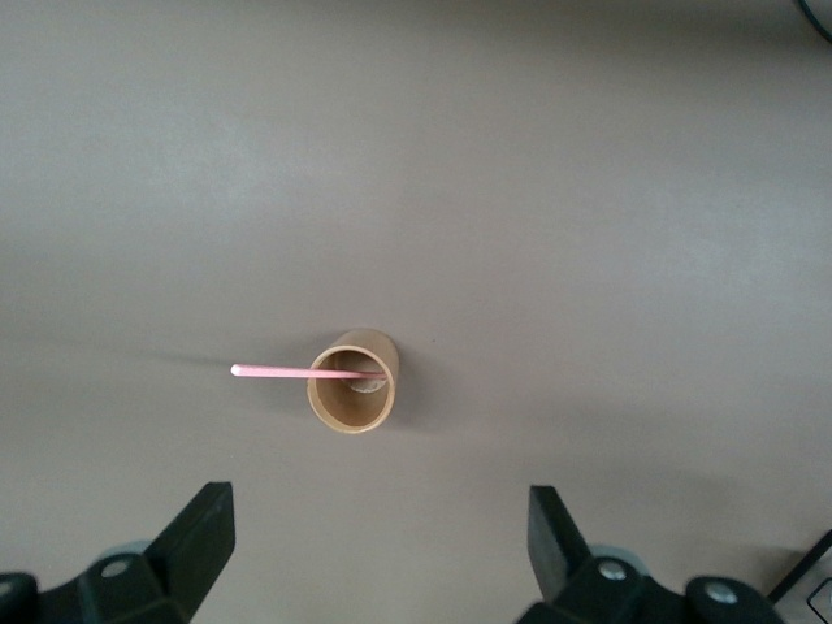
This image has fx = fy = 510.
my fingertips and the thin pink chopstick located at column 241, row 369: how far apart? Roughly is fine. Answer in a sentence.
The gap between the jaw tips and the thin pink chopstick located at column 241, row 369 is about 24 cm.
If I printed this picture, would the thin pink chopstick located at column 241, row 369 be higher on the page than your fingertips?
Yes.
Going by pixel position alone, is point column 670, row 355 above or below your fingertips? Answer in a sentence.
In the shot, point column 670, row 355 is above the fingertips.
